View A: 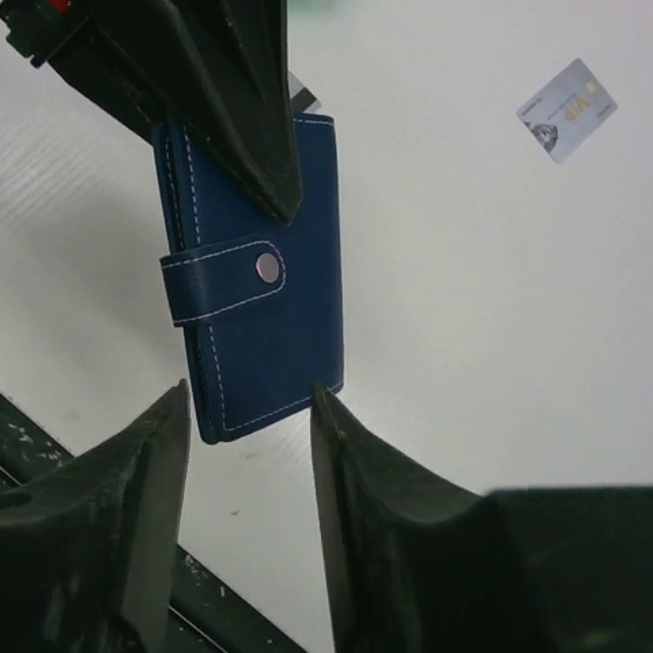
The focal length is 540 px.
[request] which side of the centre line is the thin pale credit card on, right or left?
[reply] Right
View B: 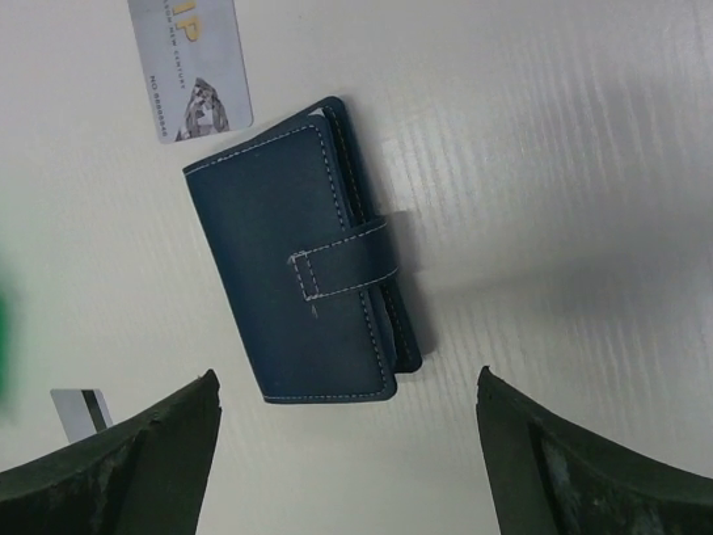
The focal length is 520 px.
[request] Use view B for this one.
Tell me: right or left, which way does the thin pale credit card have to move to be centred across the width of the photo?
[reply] Right
